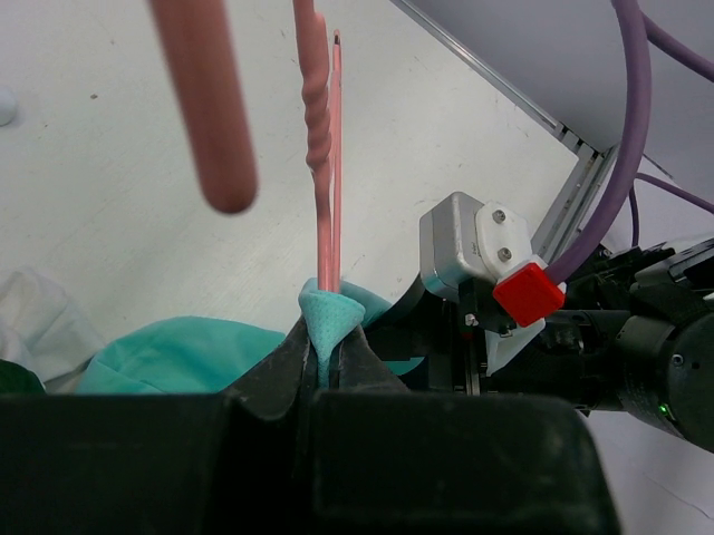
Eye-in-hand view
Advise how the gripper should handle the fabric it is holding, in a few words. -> Keep a firm grip, lift slowly.
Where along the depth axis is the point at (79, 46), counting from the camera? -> 46.7 centimetres
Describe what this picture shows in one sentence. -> A gripper pinches a piece of teal fabric above a pale surface, with another black robotic arm with a purple cable on the right and white and dark green fabric at the left edge.
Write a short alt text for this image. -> Robot gripper pinching teal cloth
